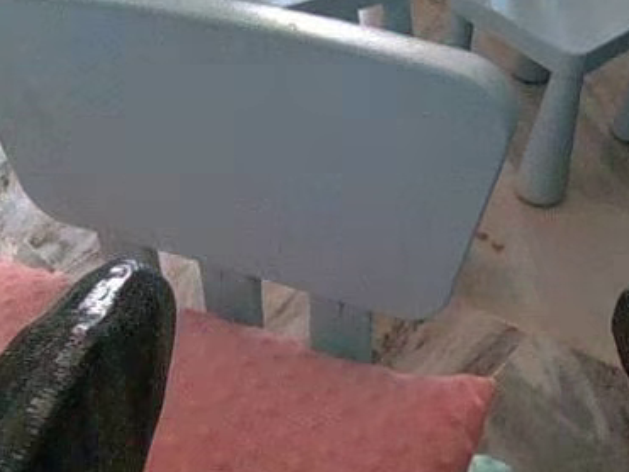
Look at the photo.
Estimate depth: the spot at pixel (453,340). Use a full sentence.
The camera sees the spot at pixel (453,340) at a depth of 100.8 centimetres.
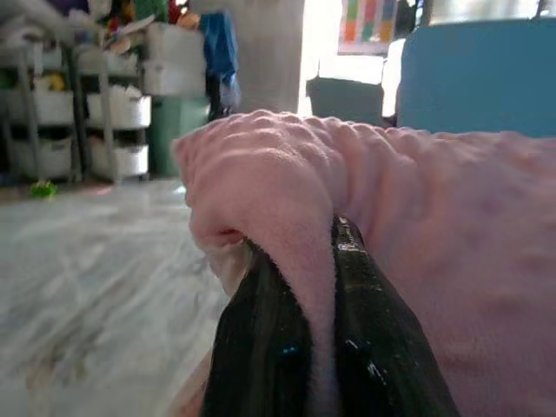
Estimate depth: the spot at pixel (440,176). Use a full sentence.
The camera sees the spot at pixel (440,176) at a depth of 13.2 centimetres.
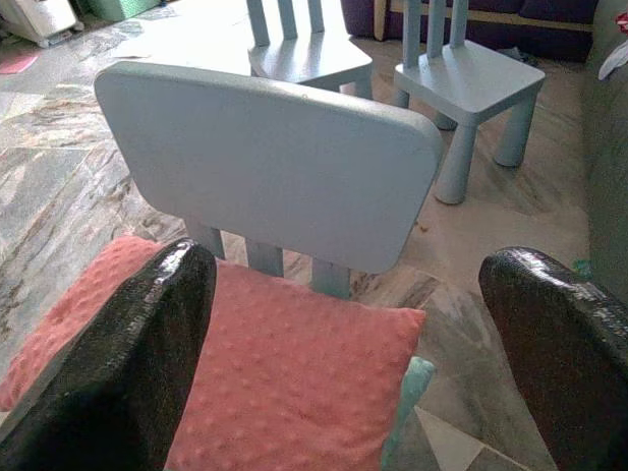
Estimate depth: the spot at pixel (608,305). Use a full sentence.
The camera sees the spot at pixel (608,305) at a depth of 7.0 centimetres.
